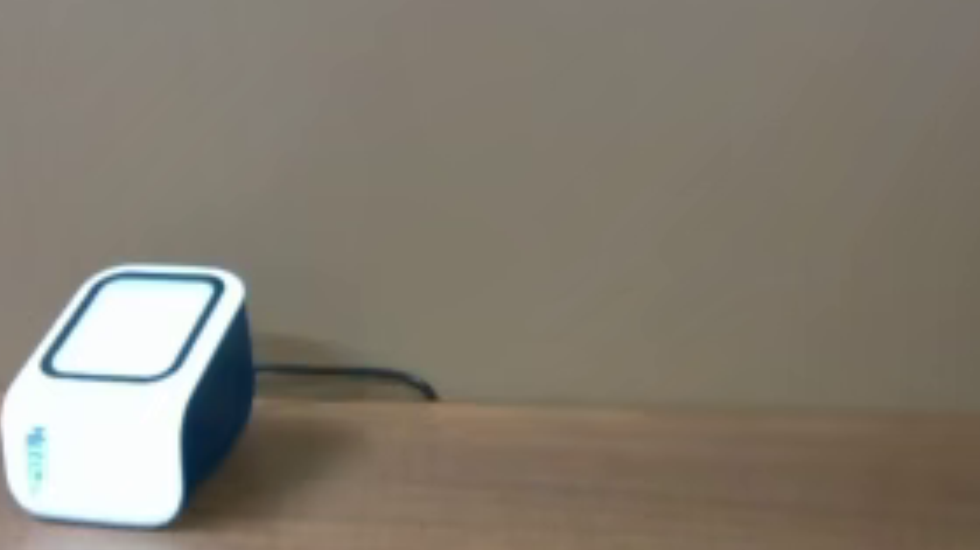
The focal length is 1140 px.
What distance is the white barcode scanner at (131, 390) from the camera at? 0.507 meters
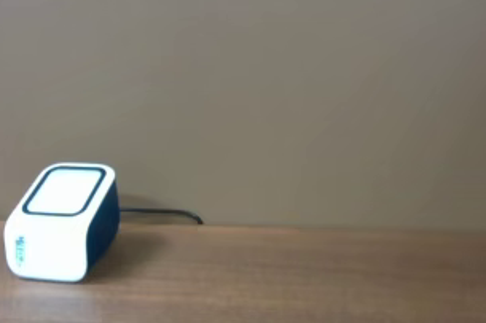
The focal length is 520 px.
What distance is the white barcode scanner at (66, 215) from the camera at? 0.512 meters
